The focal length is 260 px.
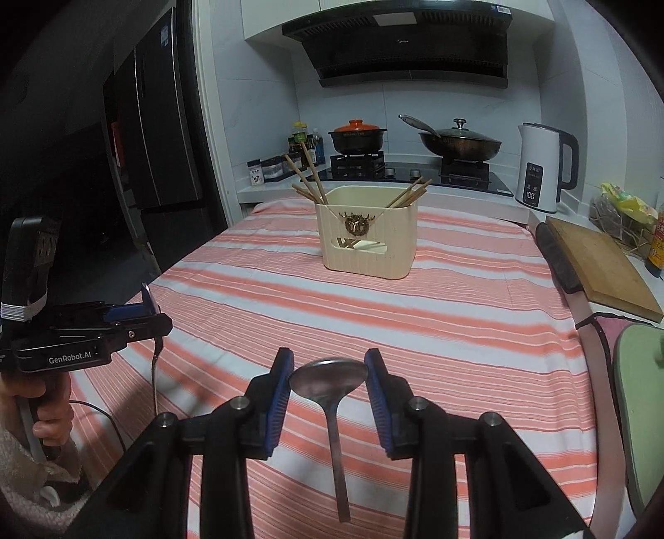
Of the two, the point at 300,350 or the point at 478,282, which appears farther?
the point at 478,282

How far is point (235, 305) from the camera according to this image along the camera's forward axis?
0.41 meters

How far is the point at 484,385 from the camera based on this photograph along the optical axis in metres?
0.23

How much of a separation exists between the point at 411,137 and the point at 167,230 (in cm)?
140.5

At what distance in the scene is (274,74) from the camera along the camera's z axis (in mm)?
911

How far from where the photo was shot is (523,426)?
172 mm

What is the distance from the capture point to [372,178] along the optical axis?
0.81 metres

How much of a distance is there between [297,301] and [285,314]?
32 mm

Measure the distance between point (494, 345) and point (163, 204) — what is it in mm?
1497

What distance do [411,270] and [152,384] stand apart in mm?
447

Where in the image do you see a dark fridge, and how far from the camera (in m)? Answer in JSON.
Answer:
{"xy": [158, 124], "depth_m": 0.826}

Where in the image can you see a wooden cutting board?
[598,265]

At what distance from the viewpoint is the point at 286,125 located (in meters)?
1.10

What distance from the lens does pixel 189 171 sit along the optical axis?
35.60 inches

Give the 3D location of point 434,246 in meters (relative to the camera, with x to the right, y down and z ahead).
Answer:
(0.219, -0.083, 0.488)

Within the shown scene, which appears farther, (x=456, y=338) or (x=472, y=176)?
(x=472, y=176)

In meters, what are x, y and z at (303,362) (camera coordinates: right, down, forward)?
(-0.028, 0.090, 0.295)

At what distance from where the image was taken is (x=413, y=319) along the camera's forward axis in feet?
1.09

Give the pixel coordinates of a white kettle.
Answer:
[544,165]

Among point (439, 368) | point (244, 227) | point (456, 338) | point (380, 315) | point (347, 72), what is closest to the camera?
point (439, 368)
